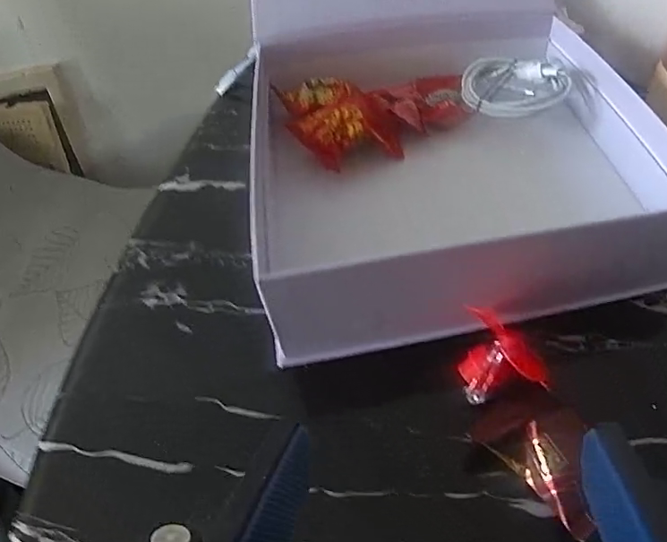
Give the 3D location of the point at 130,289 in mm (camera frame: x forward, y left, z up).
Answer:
(302, 118, -10)

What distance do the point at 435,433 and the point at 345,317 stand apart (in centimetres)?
6.2

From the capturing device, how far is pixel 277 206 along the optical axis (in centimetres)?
32.3

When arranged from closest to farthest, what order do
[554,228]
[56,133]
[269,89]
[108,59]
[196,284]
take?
[554,228] < [196,284] < [269,89] < [108,59] < [56,133]

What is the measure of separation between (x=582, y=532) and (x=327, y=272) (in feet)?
0.47

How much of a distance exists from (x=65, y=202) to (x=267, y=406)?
72.4cm

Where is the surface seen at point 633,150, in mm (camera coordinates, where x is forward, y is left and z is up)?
(289, -177, 74)

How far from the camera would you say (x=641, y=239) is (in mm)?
223

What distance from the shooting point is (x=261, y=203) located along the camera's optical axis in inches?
10.22

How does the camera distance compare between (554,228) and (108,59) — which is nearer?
(554,228)

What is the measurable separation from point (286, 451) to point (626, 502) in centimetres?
6.6

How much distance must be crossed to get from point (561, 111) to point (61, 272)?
676mm

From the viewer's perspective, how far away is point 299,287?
21.8cm

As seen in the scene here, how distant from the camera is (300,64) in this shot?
37.2cm

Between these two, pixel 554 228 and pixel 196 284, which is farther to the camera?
pixel 196 284

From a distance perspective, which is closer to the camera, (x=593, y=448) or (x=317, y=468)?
(x=593, y=448)

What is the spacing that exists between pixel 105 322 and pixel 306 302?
135mm

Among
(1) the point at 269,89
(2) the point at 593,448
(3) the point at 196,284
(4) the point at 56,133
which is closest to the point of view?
(2) the point at 593,448

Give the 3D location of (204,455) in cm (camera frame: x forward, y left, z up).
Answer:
(23.0, 6.0, -8.0)

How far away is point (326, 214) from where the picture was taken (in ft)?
1.03

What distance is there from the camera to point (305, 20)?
1.170ft

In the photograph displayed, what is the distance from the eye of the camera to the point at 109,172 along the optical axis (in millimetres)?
941

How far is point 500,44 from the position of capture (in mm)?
372
